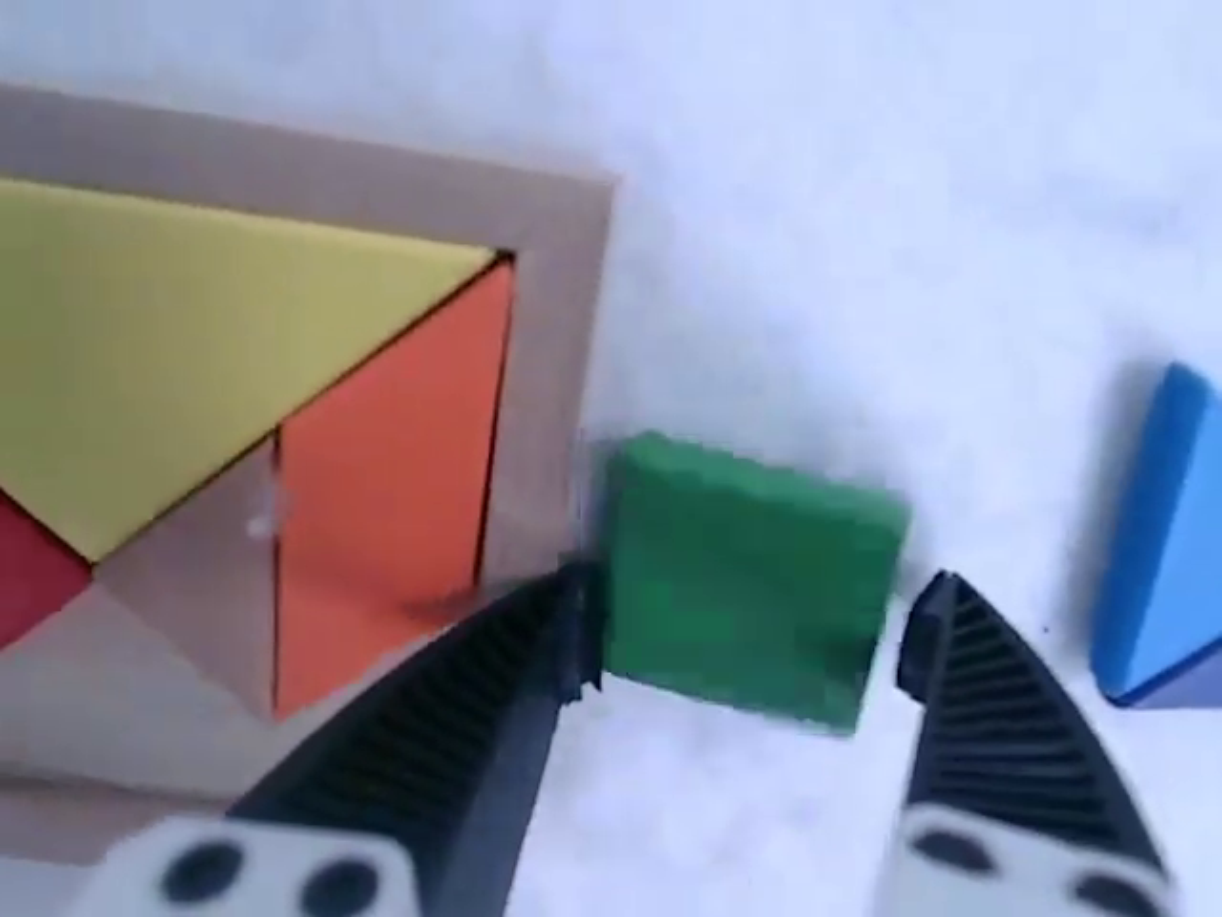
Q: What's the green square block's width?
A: 0.044 m
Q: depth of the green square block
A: 0.123 m
